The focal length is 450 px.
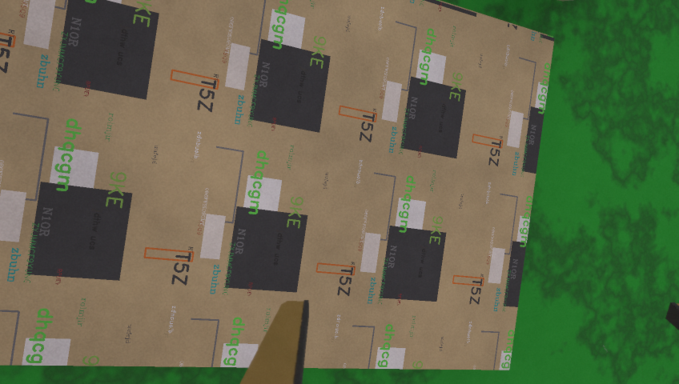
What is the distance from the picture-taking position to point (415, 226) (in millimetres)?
201

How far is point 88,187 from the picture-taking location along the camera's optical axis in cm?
15.9

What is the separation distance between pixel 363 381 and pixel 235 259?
0.301 ft

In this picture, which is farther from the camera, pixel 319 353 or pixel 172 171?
pixel 319 353

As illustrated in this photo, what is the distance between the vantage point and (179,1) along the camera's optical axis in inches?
6.54

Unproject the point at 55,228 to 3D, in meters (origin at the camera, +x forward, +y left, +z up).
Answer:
(0.156, 0.099, -0.013)

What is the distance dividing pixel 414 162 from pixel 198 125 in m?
0.09

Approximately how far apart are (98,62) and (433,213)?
147mm

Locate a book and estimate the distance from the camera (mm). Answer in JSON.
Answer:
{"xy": [264, 180], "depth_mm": 179}

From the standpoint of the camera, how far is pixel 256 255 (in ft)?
0.59

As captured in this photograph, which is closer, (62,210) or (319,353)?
(62,210)

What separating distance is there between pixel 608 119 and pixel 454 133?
0.12 m

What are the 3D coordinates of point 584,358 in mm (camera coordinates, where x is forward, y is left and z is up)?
(260, -143, -97)

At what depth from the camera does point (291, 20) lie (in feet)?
0.59

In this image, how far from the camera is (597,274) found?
0.855 ft

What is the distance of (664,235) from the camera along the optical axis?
277mm

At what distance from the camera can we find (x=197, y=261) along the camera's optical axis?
0.562 ft

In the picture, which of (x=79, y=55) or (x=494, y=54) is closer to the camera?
(x=79, y=55)
